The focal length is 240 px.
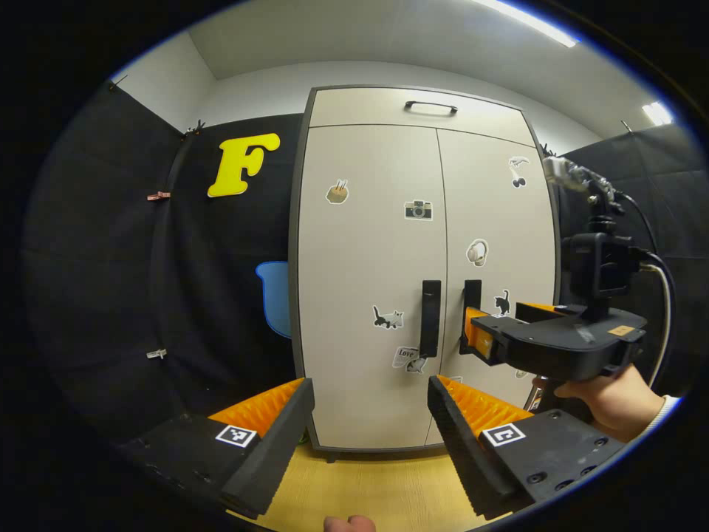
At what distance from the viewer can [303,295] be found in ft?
1.281

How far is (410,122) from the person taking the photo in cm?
39.6

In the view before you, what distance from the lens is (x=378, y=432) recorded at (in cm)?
39.4

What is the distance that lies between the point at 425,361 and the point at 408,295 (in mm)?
147

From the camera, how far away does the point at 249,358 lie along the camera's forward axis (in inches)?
29.77

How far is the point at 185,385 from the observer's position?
2.355 ft

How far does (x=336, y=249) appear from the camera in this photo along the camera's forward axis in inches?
15.37

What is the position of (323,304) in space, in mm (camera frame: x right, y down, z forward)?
(-52, 72, 390)

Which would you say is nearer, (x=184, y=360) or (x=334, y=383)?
(x=334, y=383)

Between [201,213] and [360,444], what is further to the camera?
[201,213]

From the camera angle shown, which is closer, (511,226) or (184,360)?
(511,226)

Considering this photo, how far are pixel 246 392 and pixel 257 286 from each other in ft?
1.645

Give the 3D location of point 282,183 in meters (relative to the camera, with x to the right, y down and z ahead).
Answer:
(-0.266, -0.342, 0.792)

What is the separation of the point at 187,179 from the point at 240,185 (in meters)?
0.294

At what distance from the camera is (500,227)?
0.385 m

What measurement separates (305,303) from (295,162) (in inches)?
11.46

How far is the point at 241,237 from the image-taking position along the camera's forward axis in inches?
30.44

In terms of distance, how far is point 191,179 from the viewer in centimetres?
76.4

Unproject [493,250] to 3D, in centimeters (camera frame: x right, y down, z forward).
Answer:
(25.8, -3.5, 38.5)

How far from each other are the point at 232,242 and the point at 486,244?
785 millimetres

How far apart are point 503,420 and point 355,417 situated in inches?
17.19
